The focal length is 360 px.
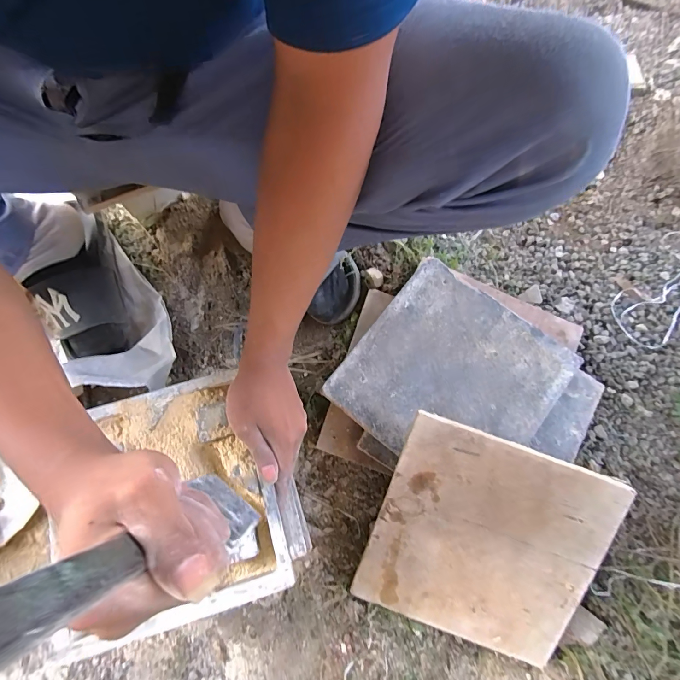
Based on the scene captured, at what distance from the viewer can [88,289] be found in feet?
1.658

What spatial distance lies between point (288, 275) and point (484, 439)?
10.93 inches

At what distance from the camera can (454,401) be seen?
0.461 metres

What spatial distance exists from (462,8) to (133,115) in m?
0.287

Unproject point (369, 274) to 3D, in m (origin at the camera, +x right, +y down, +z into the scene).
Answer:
(0.046, -0.102, 0.563)

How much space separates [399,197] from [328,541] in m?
0.435

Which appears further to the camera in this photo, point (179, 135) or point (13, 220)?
point (13, 220)

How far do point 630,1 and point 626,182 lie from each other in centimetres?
40.9

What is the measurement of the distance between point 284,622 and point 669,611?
1.545 ft

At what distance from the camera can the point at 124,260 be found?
1.879ft

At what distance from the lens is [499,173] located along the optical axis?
254mm

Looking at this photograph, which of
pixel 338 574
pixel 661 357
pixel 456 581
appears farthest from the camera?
pixel 661 357

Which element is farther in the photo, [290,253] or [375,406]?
[375,406]

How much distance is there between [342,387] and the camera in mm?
467

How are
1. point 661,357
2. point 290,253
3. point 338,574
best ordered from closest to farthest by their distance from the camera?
point 290,253 < point 338,574 < point 661,357

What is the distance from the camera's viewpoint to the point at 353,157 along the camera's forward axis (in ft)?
0.846

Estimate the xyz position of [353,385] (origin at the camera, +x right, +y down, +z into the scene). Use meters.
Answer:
(0.017, 0.059, 0.468)

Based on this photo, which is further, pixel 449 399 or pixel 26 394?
pixel 449 399

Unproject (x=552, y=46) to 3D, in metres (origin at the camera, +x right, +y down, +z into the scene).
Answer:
(0.131, -0.180, 0.222)

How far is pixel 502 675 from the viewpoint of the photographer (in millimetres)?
439

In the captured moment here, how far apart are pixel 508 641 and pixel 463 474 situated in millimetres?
215

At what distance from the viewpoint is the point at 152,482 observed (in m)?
0.184

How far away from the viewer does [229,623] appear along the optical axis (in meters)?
0.452
